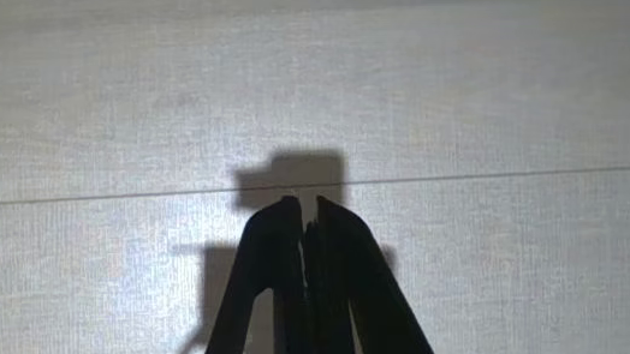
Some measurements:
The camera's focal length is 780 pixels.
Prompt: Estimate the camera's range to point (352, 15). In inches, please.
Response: Its depth is about 23.2in.

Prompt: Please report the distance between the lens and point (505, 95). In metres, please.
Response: Approximately 0.593m.

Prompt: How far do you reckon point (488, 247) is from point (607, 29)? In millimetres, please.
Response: Looks like 180mm.

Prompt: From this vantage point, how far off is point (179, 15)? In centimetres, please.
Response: 58.0cm from the camera.

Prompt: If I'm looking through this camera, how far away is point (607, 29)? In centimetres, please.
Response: About 60.3cm from the camera.

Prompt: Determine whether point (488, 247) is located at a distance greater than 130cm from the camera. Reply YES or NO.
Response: NO

